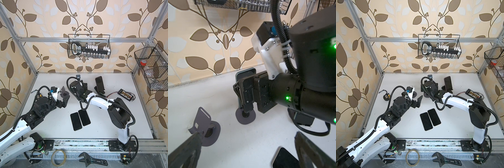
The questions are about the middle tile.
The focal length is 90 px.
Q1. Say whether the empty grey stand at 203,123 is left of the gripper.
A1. Yes

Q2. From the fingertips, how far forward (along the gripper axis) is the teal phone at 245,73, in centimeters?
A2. Roughly 20.6 cm ahead of the tips.

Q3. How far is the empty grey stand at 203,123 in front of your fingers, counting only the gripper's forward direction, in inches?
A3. Around 5.4 in forward.

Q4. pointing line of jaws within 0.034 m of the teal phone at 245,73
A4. Yes

